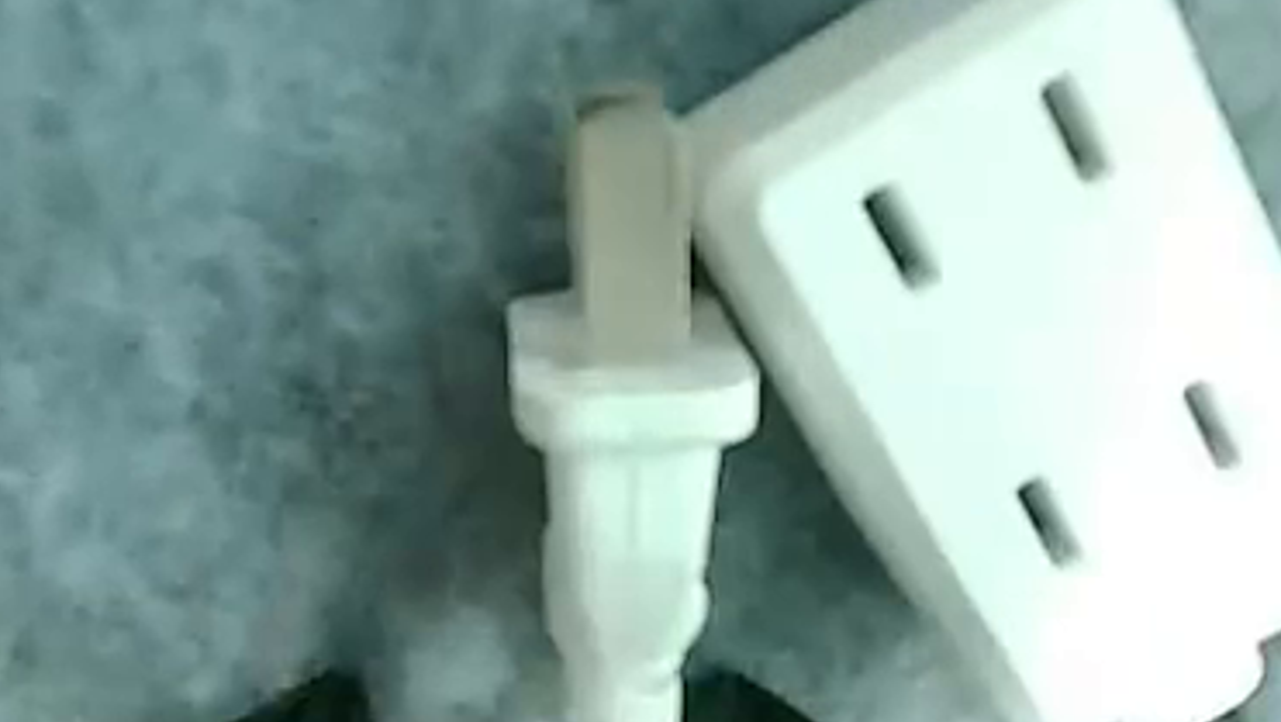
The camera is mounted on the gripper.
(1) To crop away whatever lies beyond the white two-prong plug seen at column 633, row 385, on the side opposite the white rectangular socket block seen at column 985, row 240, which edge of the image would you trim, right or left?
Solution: Left
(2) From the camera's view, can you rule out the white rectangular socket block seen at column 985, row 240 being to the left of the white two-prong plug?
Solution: Yes
